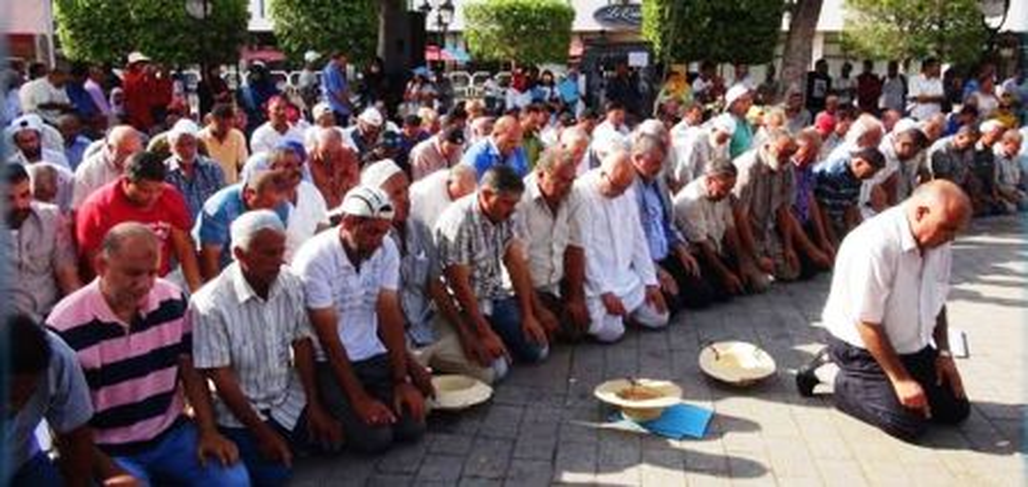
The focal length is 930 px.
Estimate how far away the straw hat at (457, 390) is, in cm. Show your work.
Edges: (434, 392), (493, 392)
Real span ≈ 30.5 cm
Span in pixels = 493 - 434 = 59 px
Distance = focal length × real span / span in pixels = 930 × 30.5 / 59 = 480.8 cm
